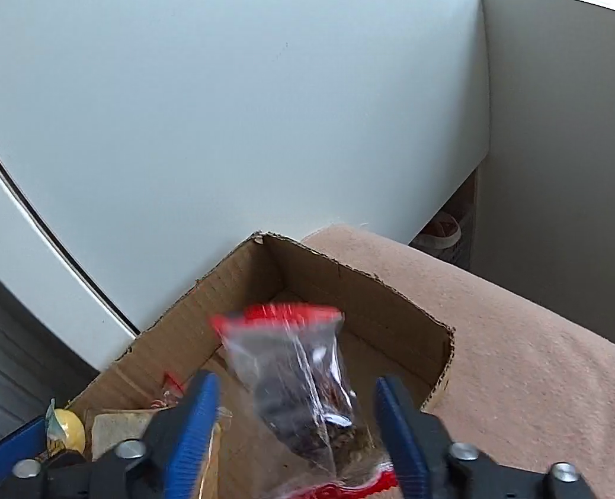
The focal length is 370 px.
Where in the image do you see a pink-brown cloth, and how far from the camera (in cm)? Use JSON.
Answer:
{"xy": [558, 417], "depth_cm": 17.1}

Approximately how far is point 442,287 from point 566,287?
1.829 feet

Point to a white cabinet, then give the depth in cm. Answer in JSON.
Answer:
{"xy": [202, 121], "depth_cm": 22.5}

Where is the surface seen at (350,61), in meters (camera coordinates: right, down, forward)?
(0.039, -0.170, 0.298)

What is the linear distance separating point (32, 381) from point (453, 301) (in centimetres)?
43.0

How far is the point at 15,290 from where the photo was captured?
160mm

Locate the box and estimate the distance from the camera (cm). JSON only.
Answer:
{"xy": [380, 316], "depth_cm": 21.8}

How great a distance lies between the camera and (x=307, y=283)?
10.41 inches

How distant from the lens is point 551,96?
1.448 feet

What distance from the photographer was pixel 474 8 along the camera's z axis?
1.357 feet

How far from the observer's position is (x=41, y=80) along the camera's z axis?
0.141m

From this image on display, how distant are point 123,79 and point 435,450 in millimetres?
225

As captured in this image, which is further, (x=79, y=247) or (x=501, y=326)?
(x=501, y=326)

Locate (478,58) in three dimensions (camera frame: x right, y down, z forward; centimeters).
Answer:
(26.3, -30.2, 46.6)

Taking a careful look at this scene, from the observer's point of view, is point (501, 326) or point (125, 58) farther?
point (501, 326)

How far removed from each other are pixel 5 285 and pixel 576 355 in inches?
14.34

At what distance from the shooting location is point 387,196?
41.5cm

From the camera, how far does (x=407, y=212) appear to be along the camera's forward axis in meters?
0.462

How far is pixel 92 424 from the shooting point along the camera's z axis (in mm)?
208

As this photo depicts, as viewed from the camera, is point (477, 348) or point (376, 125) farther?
point (376, 125)
